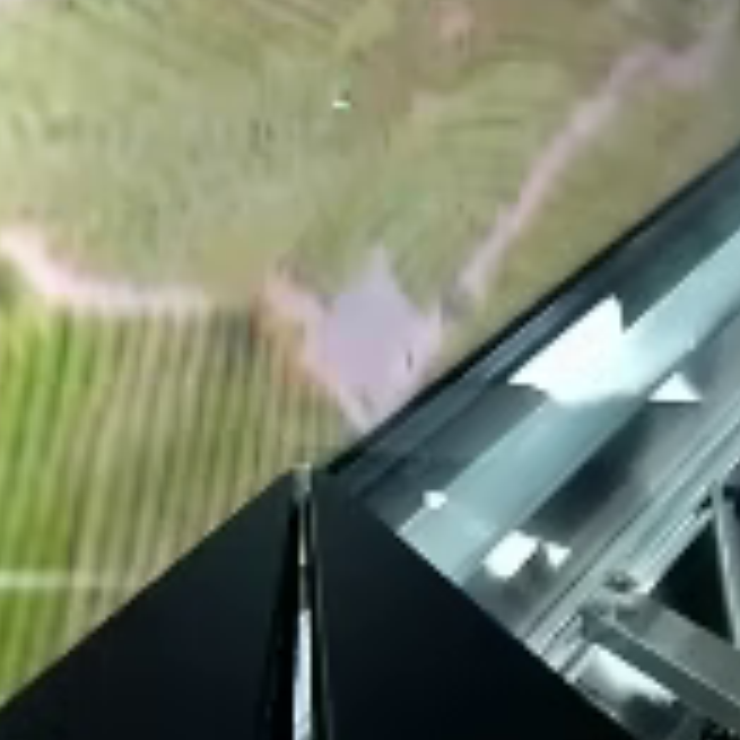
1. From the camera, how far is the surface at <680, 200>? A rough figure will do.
69 centimetres
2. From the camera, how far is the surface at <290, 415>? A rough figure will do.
48 centimetres
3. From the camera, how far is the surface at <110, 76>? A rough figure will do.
39 centimetres
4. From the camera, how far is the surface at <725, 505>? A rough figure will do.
70 centimetres
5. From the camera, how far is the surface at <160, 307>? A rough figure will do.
42 centimetres
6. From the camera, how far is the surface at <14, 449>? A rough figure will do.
38 centimetres
